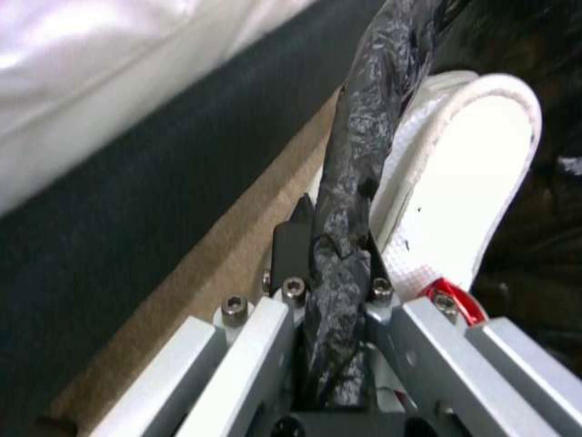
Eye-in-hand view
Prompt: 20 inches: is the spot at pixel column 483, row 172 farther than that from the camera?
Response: nope

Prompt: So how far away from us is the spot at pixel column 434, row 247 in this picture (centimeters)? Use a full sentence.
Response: From the lens, the spot at pixel column 434, row 247 is about 19.0 centimeters away.

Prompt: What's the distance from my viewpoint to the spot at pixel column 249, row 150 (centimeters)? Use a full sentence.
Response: In camera coordinates, the spot at pixel column 249, row 150 has a depth of 27.6 centimeters.

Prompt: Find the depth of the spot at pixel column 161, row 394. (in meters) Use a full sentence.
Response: The spot at pixel column 161, row 394 sits 0.066 meters from the camera.

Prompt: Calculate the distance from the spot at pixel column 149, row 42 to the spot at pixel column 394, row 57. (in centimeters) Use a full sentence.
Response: The 3D distance between the spot at pixel column 149, row 42 and the spot at pixel column 394, row 57 comes to 11.7 centimeters.

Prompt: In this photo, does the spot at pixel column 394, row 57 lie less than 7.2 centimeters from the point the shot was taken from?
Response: nope

